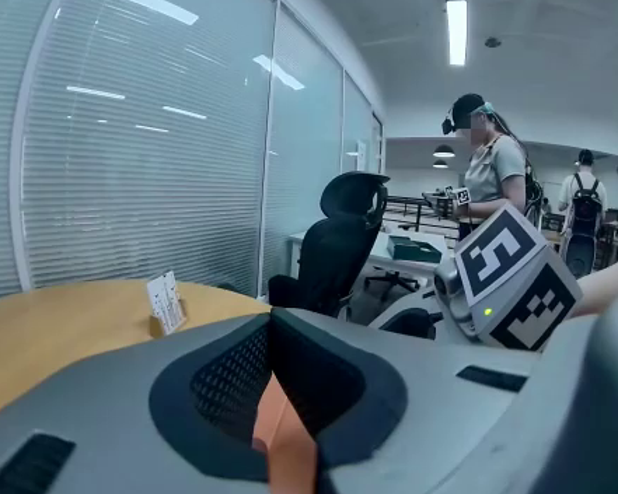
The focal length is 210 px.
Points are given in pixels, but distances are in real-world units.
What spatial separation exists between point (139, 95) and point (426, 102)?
15.813 ft

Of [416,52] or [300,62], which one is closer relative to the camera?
[300,62]

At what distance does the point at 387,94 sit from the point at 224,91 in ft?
14.151

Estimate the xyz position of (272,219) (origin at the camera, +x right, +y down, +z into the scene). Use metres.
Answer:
(-0.242, -0.184, 1.389)

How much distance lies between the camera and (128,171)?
0.571 metres

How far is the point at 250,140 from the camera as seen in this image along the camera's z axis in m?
1.049

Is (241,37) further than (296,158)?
No

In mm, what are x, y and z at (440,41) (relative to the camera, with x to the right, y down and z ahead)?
(2214, -2996, 2102)

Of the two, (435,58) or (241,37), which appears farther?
(435,58)

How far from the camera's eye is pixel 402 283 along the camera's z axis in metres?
2.738

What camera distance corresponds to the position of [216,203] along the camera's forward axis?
96.5cm

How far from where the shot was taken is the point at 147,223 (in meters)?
0.692

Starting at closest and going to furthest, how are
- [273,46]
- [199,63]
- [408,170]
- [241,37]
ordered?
[199,63]
[241,37]
[273,46]
[408,170]

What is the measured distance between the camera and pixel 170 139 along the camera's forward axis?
674mm

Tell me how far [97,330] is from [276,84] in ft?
5.006

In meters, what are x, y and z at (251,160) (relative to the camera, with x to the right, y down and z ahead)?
(-0.322, -0.490, 1.096)

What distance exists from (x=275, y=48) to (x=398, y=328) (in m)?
1.633

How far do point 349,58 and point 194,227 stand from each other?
286.8 cm

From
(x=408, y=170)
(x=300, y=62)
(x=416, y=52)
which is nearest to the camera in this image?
(x=300, y=62)

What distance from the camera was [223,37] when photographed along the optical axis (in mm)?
694

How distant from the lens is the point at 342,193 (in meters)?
0.703

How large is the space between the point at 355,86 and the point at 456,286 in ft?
10.370

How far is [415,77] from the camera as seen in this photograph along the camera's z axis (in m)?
3.269
